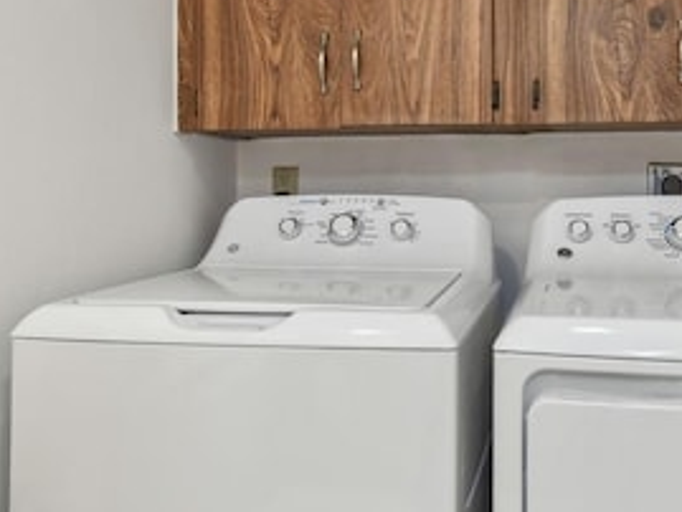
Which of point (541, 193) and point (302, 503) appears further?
point (541, 193)

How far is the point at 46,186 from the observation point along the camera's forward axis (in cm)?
135

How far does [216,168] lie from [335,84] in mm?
476

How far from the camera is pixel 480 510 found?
4.06ft

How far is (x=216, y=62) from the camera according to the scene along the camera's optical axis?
5.57 feet

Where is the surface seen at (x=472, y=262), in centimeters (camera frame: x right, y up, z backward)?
(29, -1, -155)

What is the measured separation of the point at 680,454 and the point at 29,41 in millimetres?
1197

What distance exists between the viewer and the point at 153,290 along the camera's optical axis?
1.38m

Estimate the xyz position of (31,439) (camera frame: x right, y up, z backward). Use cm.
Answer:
(-43, -26, -121)

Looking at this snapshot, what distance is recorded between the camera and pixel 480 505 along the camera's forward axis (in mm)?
1238

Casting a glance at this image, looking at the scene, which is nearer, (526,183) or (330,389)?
(330,389)

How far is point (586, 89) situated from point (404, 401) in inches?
32.1

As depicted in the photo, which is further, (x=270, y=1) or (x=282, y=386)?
(x=270, y=1)

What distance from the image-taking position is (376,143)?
192 centimetres

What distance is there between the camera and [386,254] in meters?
1.61

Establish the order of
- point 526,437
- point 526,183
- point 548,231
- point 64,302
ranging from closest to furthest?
point 526,437, point 64,302, point 548,231, point 526,183

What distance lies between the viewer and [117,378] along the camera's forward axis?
45.3 inches

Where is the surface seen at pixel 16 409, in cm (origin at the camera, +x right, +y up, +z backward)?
(-46, -21, -121)

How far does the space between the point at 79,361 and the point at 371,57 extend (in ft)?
2.75

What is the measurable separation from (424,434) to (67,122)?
0.86 m

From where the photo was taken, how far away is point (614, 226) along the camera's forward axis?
1.48 meters

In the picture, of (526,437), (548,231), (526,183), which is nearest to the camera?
(526,437)

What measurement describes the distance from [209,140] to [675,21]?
45.6 inches
